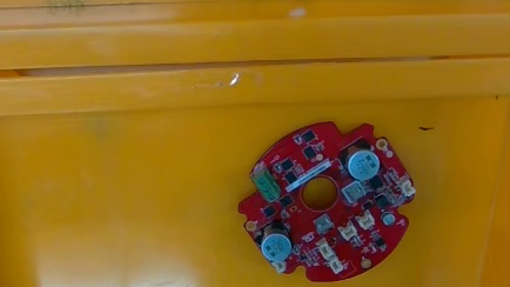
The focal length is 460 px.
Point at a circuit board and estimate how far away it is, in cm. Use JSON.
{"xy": [363, 221], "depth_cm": 25.6}
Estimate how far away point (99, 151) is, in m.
0.251
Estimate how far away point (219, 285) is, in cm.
28.3
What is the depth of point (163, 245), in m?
0.272
